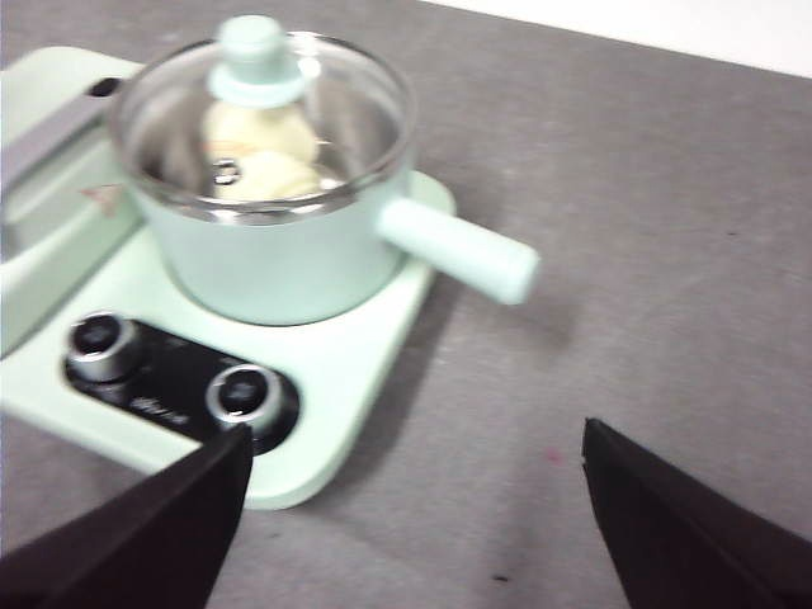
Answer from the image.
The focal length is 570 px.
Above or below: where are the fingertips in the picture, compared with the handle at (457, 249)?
below

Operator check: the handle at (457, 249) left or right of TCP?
right

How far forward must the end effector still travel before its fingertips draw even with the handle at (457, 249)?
approximately 16.8 cm

